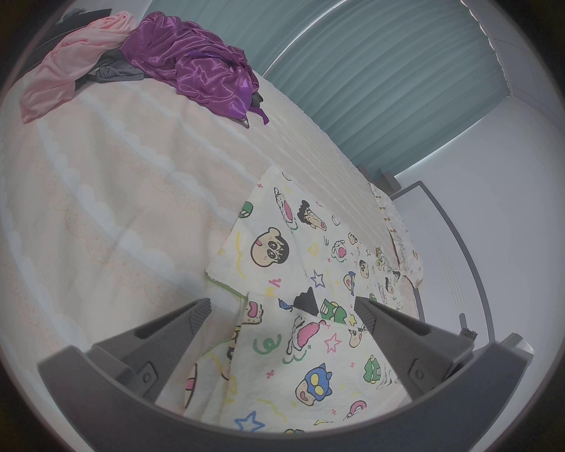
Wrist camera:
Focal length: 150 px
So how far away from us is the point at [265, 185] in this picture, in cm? 21.0 centimetres
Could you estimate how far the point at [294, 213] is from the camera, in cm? 22.4 centimetres
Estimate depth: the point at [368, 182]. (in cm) 113.4 centimetres
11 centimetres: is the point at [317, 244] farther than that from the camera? yep
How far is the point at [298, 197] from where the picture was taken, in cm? 24.8 centimetres
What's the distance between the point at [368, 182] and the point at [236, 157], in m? 1.244 metres
